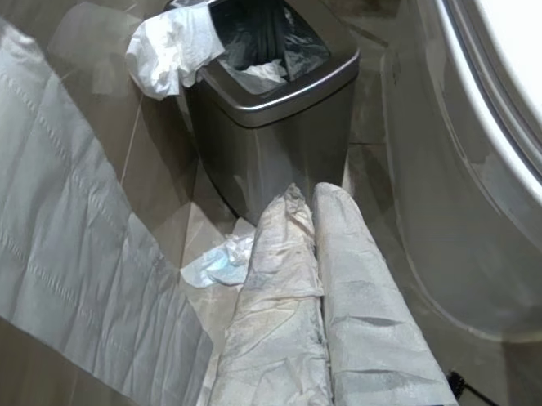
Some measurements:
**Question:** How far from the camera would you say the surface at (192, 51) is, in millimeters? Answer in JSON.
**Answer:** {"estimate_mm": 591}

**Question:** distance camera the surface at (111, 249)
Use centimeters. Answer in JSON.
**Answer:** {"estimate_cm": 26.6}

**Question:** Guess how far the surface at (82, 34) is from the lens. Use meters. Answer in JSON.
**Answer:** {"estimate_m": 0.453}

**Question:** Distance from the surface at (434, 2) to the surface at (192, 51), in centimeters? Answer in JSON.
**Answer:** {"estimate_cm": 25.6}

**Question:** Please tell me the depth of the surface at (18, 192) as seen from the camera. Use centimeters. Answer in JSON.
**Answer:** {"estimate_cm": 18.5}

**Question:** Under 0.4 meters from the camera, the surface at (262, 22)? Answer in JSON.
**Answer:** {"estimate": false}

